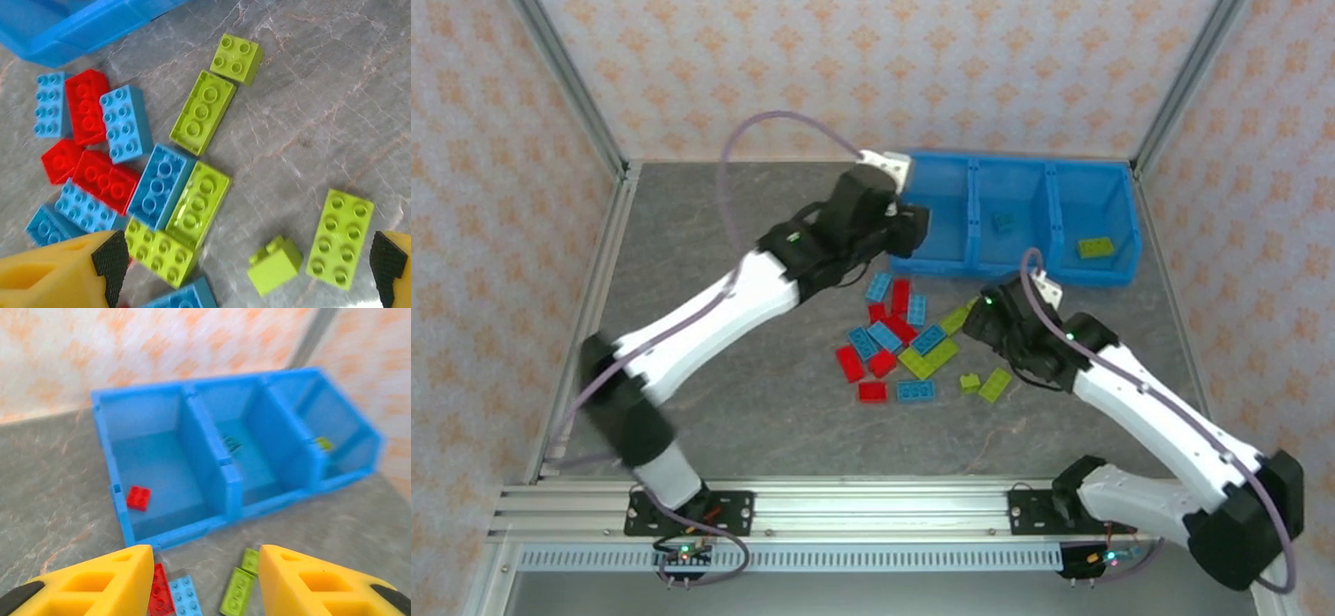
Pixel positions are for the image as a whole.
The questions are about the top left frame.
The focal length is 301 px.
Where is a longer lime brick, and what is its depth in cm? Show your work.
Position in the image: (340, 238)
Opposite edges: (326, 283), (352, 195)
Size in pixels = √((352 − 326)² + (283 − 195)²) = 92 px
Actual size ≈ 6.4 cm
Depth = focal length × actual size / size in pixels = 301 × 6.4 / 92 = 20.9 cm
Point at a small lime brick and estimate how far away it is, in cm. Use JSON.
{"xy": [275, 263], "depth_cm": 20.1}
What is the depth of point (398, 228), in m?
0.208
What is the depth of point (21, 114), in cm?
32.6
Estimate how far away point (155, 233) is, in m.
0.243
